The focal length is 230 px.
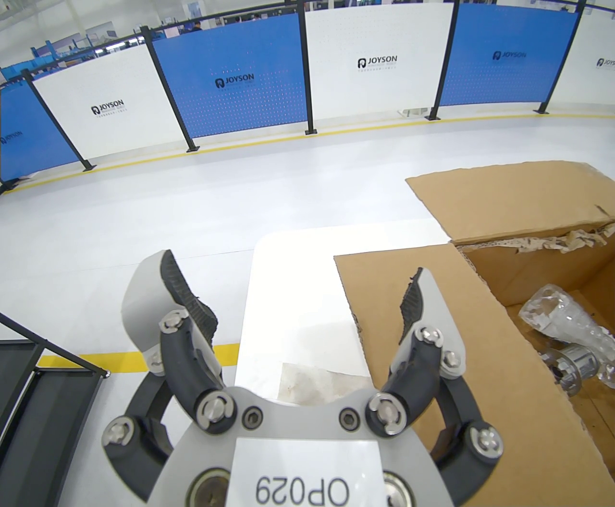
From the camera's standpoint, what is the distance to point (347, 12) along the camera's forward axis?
1.929m

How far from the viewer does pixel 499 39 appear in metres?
2.048

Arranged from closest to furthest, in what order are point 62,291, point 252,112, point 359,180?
point 62,291, point 359,180, point 252,112

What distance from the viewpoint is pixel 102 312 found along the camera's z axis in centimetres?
120.5

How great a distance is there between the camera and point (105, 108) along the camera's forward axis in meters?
2.327

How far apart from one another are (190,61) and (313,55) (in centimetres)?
120.0

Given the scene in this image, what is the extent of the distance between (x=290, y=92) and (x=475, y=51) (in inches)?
76.64

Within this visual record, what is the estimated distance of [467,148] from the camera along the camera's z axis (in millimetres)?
2077

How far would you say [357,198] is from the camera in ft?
5.536

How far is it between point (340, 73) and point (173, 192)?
2.031 meters

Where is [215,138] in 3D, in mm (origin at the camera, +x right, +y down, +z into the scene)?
(-968, -1404, 2638)

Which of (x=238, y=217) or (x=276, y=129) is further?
(x=276, y=129)

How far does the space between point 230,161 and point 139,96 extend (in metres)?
1.208

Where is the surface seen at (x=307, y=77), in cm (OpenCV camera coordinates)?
(9.3, -186.2, 227.9)

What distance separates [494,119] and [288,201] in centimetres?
274.7

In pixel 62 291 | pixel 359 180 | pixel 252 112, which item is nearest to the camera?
pixel 62 291

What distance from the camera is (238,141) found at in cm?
267.0

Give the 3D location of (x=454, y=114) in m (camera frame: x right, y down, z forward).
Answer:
(1.850, -1.713, 2.603)

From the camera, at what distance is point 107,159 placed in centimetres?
267.5

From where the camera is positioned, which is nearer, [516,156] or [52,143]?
[516,156]

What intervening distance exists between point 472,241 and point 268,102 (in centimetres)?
279.2

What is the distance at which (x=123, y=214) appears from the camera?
6.048 ft

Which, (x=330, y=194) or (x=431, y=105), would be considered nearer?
(x=330, y=194)
